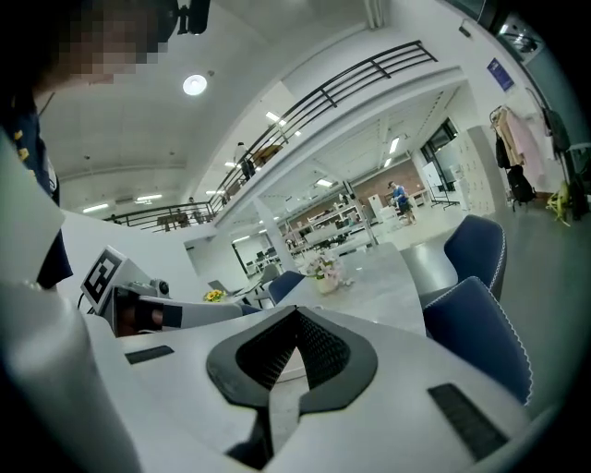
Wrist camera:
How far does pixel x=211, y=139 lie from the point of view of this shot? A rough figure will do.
Pixel x=211, y=139 sits about 357 centimetres away.

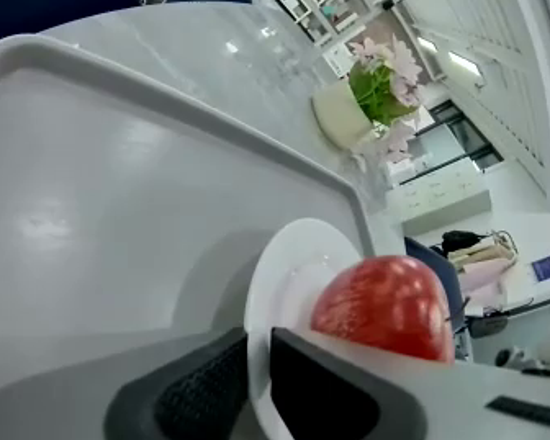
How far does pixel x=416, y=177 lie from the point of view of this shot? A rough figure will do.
Pixel x=416, y=177 sits about 425 centimetres away.

